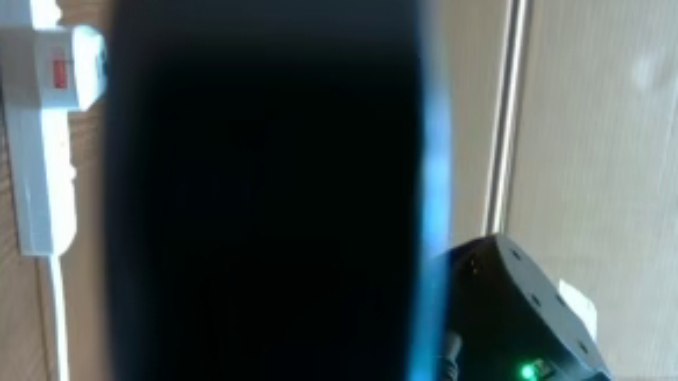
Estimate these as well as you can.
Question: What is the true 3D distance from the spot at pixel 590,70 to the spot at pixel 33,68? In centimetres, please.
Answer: ~66.4 cm.

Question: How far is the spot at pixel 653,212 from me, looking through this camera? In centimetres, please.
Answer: ~96.8 cm.

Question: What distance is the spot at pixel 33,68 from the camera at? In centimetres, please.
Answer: ~44.1 cm.

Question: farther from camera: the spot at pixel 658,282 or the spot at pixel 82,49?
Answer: The spot at pixel 658,282.

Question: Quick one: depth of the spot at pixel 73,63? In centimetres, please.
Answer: ~43.8 cm.

